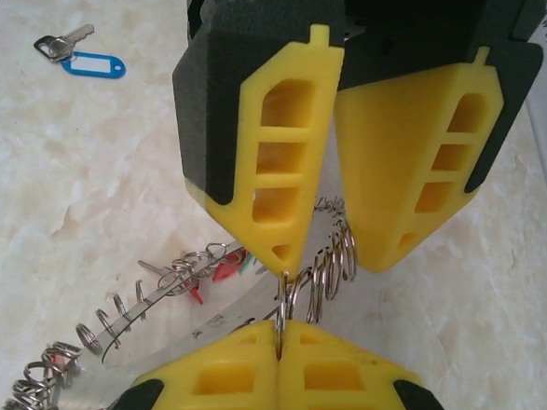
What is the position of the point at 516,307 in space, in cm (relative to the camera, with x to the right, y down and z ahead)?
(29.6, 12.4, 43.9)

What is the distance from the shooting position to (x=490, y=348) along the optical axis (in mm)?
401

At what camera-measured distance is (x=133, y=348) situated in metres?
0.26

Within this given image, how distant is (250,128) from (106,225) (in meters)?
0.24

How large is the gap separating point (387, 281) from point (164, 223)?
225 millimetres

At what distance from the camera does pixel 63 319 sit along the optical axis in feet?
0.81

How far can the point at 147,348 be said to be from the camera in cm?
26.4

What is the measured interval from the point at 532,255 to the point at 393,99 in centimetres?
50.4

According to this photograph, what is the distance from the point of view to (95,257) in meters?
0.27

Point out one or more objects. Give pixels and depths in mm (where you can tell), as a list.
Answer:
- keyring (181, 274)
- blue-tagged key (96, 66): 310 mm
- red tag (225, 268): 306 mm

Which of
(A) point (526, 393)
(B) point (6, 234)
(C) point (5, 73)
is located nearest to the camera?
(B) point (6, 234)

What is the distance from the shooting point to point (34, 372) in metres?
0.23

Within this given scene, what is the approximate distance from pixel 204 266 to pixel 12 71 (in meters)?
0.21

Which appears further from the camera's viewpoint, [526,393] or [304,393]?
[526,393]

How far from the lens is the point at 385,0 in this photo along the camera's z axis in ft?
0.33

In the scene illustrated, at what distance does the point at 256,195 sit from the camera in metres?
0.09

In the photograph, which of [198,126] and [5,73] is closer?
[198,126]

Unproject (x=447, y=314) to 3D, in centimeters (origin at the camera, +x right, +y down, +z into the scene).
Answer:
(18.7, 11.8, 39.0)
